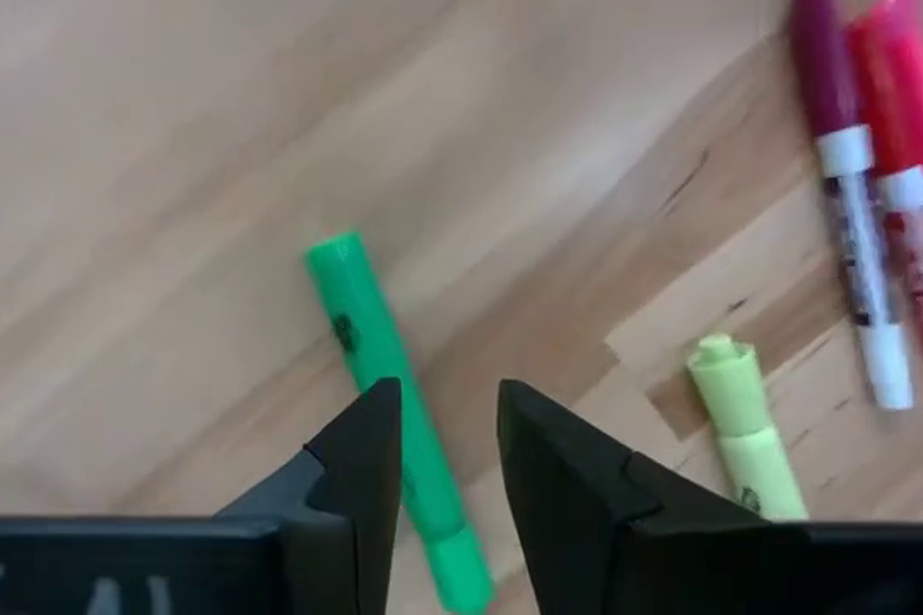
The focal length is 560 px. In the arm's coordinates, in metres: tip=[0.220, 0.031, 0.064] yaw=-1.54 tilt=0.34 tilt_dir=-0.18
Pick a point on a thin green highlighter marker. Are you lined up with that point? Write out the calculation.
Thin green highlighter marker: at (426, 456)
Spot straight below the gripper: (422, 366)
Offset right in the picture ≈ 0.000 m
Offset up in the picture ≈ -0.027 m
Picture right, in the arm's axes = (cos(yaw), sin(yaw)) = (cos(-1.54), sin(-1.54)) = (0.031, -1.000)
Picture up, in the arm's axes = (-sin(yaw), cos(yaw)) = (1.000, 0.031)
Move = offset right × picture right + offset up × picture up = 0.000 × (0.031, -1.000) + (-0.027) × (1.000, 0.031) = (-0.027, -0.001) m
Goal = tip + move = (0.220, 0.031) + (-0.027, -0.001) = (0.193, 0.030) m
Distance to move = √((-0.027)² + (-0.001)²) = 0.027 m
Lined up (within 0.02 m)? 0.027 ≥ 0.02, so no
